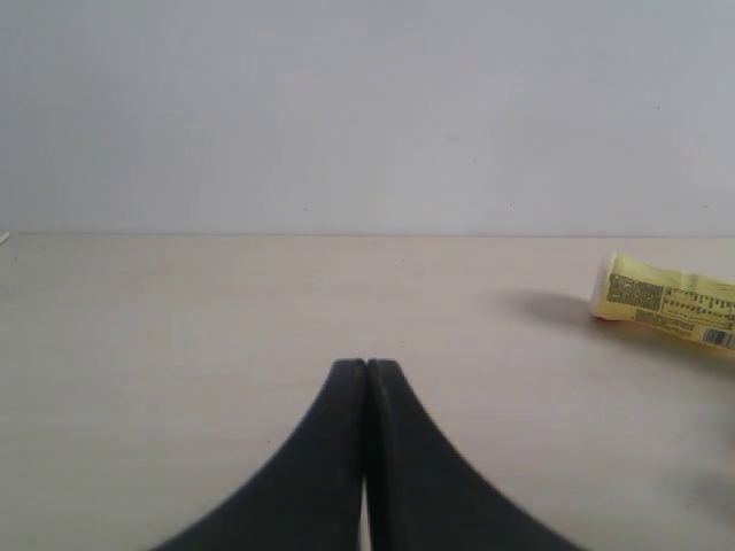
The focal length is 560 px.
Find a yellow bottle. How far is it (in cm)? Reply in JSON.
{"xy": [667, 303], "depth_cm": 51.2}
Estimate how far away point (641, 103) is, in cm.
65.5
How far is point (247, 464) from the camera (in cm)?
37.9
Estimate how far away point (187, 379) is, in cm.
45.9
